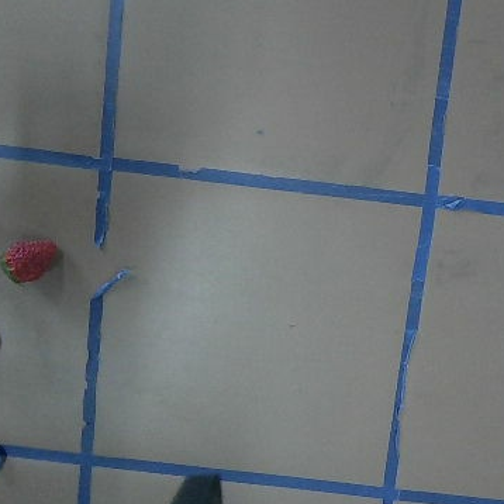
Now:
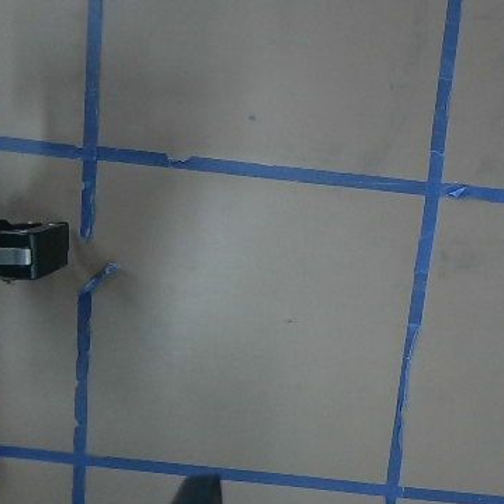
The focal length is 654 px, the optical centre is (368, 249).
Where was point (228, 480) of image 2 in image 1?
[228, 481]
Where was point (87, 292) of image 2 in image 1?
[99, 296]
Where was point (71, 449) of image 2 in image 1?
[78, 450]
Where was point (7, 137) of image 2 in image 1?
[27, 148]
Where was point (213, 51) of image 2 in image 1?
[224, 69]
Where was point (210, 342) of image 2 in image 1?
[215, 346]
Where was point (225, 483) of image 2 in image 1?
[226, 484]
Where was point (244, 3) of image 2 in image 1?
[254, 25]
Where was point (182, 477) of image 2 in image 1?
[183, 478]
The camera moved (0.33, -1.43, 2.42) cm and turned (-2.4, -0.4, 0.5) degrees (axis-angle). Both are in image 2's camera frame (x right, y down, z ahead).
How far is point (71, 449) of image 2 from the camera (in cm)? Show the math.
In image 1: (78, 450)
Lens distortion: small
Corrected for the turn = (78, 450) rotated by (2.4, 0.4, -0.5) degrees = (88, 422)
Parallax in y = 422 - 449 = -27 px
Pixels from centre = 422 - 249 = 173 px
Depth = (focal length * move down - pixels from centre * move ahead) / parallax = (654 * (-1.43) - 173 * 2.42) / (-27) = (-935.22 - 418.66) / (-27) = -1353.88 / (-27) = 50.1 cm
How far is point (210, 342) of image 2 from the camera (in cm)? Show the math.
In image 1: (215, 346)
Lens distortion: small
Corrected for the turn = (215, 346) rotated by (2.4, 0.4, -0.5) degrees = (221, 319)
Parallax in y = 319 - 342 = -23 px
Pixels from centre = 319 - 249 = 70 px
Depth = (focal length * move down - pixels from centre * move ahead) / parallax = (654 * (-1.43) - 70 * 2.42) / (-23) = (-935.22 - 169.4) / (-23) = -1104.62 / (-23) = 48.0 cm
